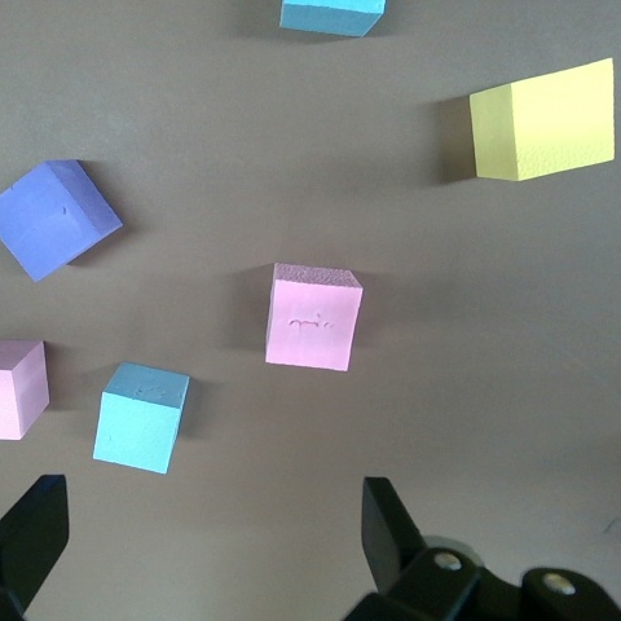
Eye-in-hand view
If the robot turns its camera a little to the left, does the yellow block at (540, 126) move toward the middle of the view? no
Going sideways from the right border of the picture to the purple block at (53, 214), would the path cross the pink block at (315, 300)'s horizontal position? yes
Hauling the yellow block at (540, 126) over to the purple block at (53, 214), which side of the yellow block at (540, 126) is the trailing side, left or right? right
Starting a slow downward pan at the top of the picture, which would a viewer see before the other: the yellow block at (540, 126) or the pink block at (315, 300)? the yellow block
